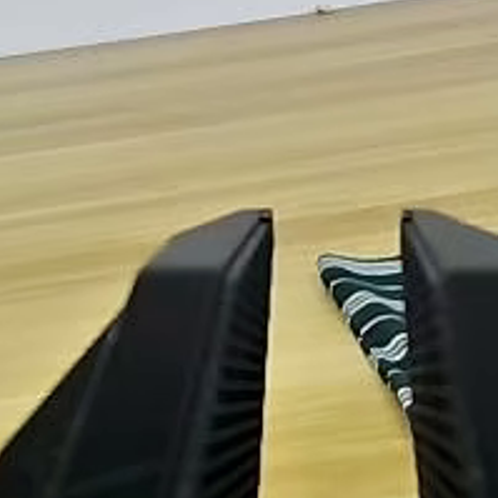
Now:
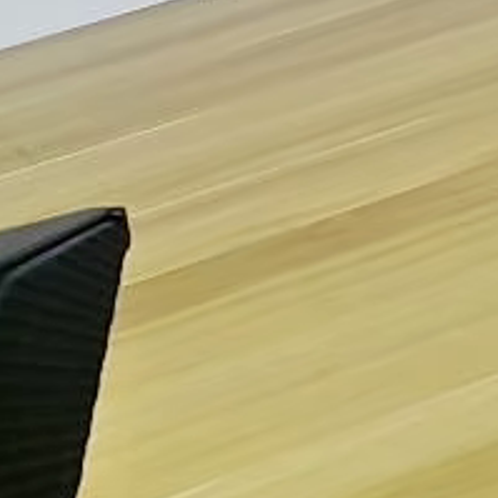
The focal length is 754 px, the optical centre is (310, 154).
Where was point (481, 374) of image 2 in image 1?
hidden
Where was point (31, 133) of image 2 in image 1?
[150, 110]
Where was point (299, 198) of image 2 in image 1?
[361, 188]
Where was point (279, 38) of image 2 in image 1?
[367, 63]
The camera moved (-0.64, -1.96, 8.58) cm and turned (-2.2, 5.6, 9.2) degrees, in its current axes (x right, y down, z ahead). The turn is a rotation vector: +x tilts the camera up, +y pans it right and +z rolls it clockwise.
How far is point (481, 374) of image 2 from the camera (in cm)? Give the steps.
In image 1: hidden, so can't triangulate
Depth ≈ 23.4 cm
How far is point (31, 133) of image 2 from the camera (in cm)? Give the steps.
In image 1: (150, 110)
Lens distortion: small
Corrected for the turn = (150, 110) rotated by (2.2, -5.6, -9.2) degrees = (63, 112)
Parallax in x = 63 - 31 = 32 px
Pixels from centre = 63 - 310 = -247 px
Depth = (focal length * move right - pixels from centre * move ahead) / parallax = (754 * (-0.64) - (-247) * 8.58) / 32 = (-482.56 - (-2119.26)) / 32 = 1636.7 / 32 = 51.1 cm
